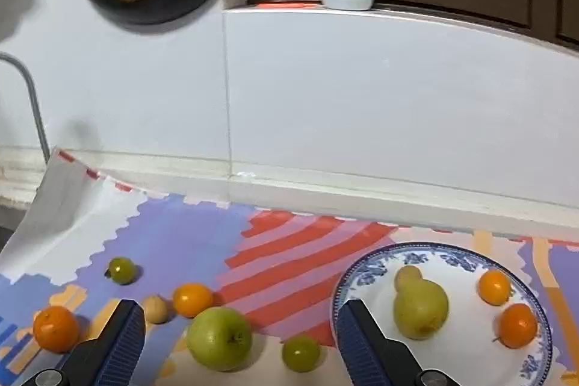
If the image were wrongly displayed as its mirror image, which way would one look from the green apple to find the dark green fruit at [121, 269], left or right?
right

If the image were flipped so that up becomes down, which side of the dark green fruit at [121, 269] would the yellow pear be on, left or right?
right

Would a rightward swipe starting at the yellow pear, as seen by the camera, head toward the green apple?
no

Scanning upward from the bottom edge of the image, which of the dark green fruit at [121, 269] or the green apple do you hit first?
the green apple

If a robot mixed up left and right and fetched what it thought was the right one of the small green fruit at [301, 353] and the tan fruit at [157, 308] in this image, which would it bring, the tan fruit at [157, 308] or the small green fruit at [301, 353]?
the tan fruit

